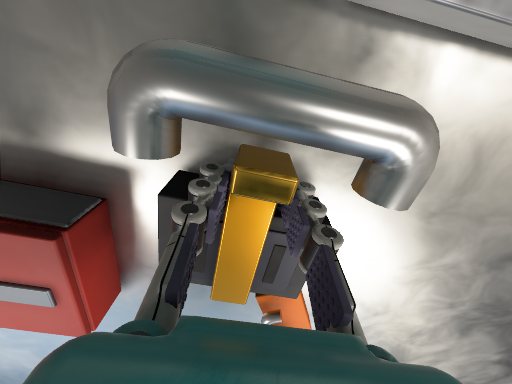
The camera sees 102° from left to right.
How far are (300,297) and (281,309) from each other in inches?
1.16

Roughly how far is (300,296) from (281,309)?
0.100ft

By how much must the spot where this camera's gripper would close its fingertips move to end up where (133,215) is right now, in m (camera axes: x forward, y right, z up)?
(0.059, -0.123, -0.028)

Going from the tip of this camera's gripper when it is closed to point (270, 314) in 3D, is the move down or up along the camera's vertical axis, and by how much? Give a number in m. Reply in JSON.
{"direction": "down", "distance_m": 0.132}

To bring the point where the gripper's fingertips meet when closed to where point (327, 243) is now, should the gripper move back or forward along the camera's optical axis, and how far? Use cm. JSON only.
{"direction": "back", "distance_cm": 5.7}

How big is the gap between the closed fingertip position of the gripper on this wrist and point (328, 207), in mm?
89

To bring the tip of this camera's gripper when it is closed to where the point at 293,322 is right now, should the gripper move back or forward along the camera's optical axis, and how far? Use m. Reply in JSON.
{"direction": "forward", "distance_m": 0.102}

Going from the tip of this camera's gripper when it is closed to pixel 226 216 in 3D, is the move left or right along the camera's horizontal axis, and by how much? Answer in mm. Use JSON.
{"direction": "left", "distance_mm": 19}

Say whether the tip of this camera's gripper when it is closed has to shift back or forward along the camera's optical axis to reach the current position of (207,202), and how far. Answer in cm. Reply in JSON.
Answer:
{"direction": "back", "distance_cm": 4.5}

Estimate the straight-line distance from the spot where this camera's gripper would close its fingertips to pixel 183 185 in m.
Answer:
0.057

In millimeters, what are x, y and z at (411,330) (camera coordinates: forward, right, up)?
(300, 224, -199)

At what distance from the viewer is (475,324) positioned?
0.952 feet

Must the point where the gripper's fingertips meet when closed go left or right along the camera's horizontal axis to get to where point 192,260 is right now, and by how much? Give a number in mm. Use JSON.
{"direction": "left", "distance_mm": 24}

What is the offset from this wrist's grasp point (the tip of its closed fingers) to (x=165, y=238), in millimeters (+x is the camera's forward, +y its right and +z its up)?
(14, -71, -41)

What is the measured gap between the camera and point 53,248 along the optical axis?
0.502 feet

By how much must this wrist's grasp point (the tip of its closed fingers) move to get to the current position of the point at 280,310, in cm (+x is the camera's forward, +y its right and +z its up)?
(7.2, 2.6, -13.0)

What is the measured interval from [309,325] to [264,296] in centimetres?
7.8

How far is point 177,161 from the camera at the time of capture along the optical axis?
0.592 ft

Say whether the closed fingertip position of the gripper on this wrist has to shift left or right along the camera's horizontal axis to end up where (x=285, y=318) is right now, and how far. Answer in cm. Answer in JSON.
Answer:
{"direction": "right", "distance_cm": 3.5}

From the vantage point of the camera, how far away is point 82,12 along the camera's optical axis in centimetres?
13.3
